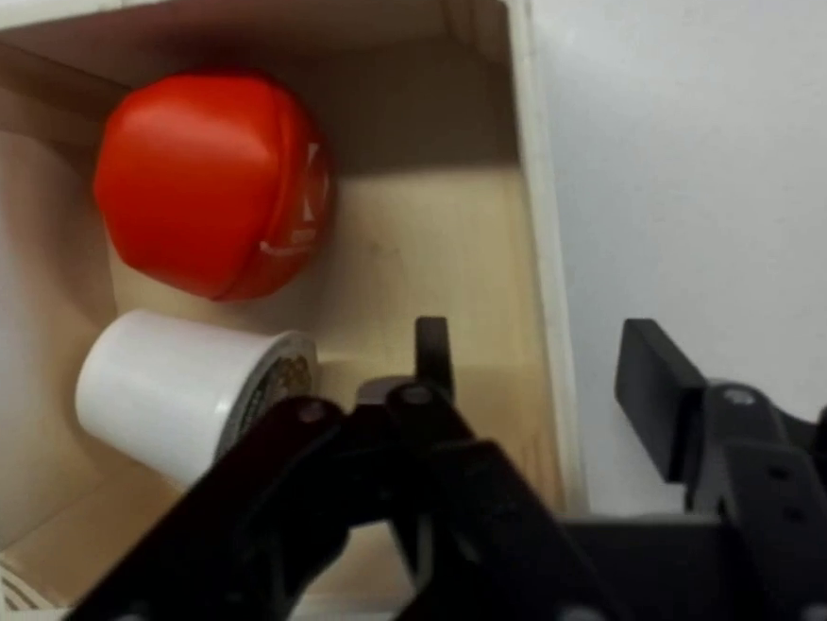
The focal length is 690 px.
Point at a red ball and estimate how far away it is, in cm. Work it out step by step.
Location: (202, 186)
Opposite edges: (214, 73), (214, 301)
Span in the image = 301 − 73 = 228 px
Real span ≈ 5.2 cm
Distance from the camera = focal length × real span / span in the image = 690 × 5.2 / 228 = 15.7 cm
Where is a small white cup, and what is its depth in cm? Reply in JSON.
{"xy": [165, 386], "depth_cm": 16.0}
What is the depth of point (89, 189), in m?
0.200
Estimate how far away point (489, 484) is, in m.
0.093
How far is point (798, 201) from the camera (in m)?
0.178
